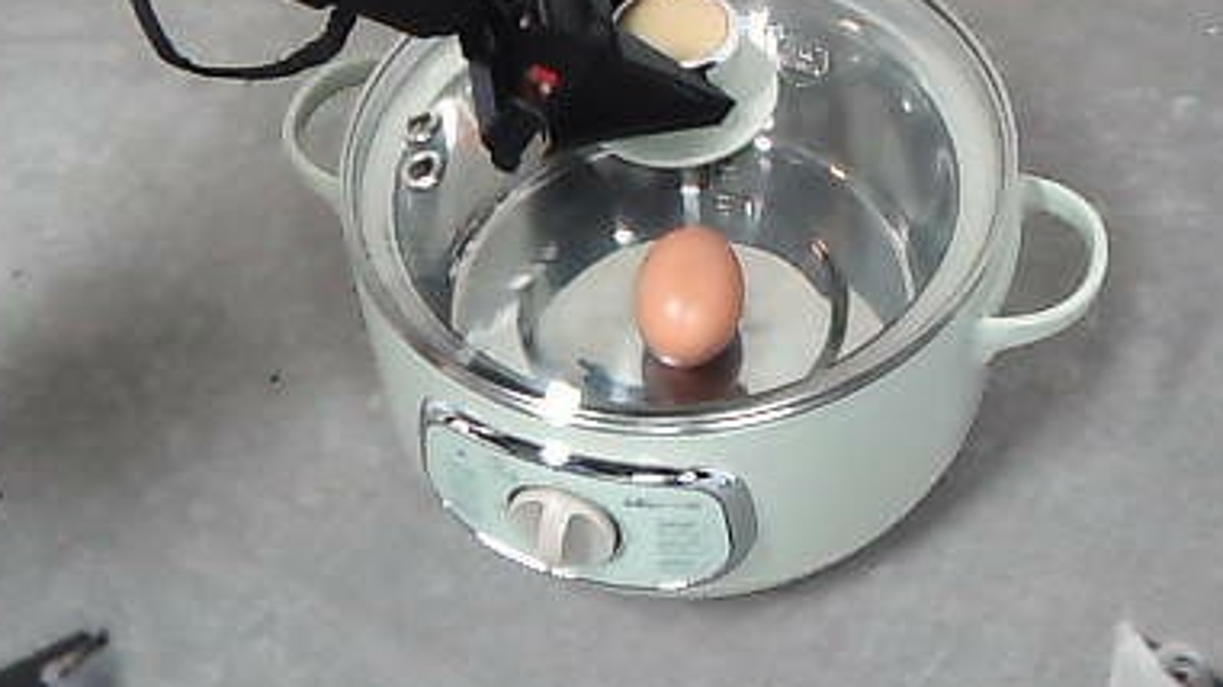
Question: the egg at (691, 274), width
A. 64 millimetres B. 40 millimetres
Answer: B

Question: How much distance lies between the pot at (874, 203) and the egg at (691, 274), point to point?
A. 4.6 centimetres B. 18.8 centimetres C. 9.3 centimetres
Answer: C

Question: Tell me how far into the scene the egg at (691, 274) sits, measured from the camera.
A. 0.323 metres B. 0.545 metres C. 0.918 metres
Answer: B

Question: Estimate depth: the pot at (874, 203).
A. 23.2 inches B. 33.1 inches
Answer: A

